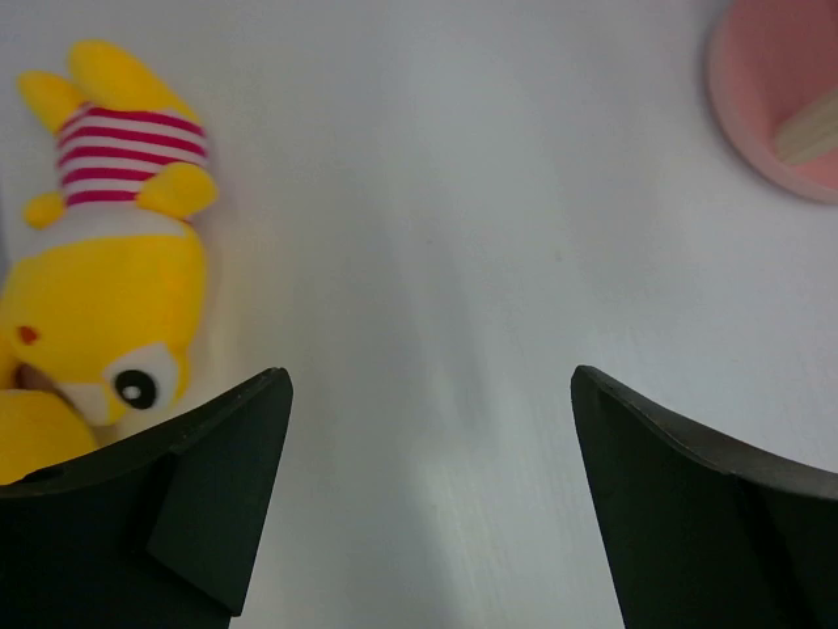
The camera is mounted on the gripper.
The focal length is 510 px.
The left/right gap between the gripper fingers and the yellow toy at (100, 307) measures 157 millimetres left.
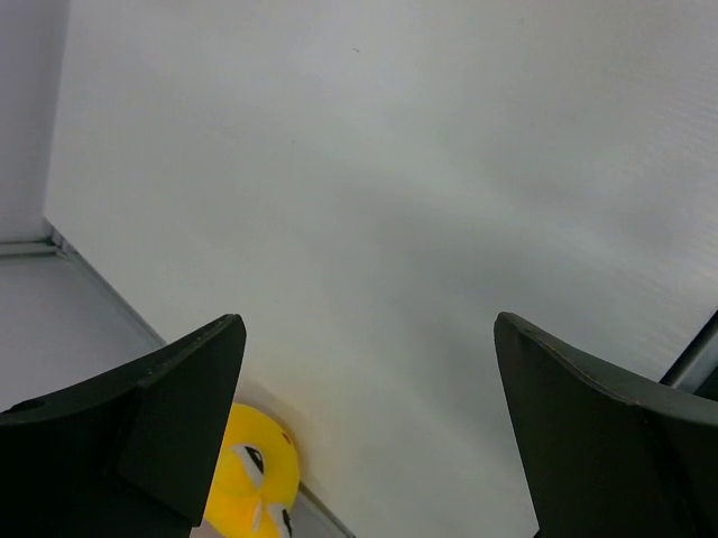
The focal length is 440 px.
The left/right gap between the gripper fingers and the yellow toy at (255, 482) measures 80 millimetres left.
